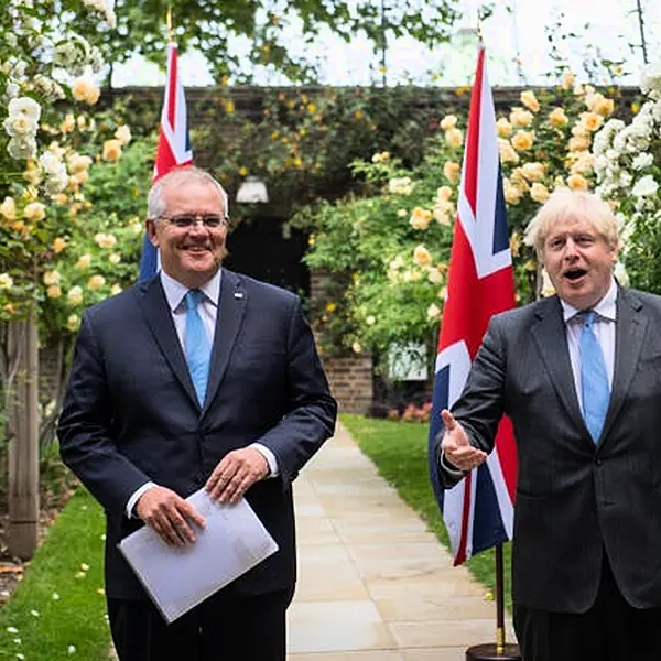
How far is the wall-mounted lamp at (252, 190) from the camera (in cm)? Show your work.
Edge pixels: (234, 197), (268, 197)
True span ≈ 35.9 cm
Span in the image = 268 − 234 = 34 px
Focal length ≈ 1430 px
Distance from the camera = focal length × true span / span in the image = 1430 × 35.9 / 34 = 1509.9 cm
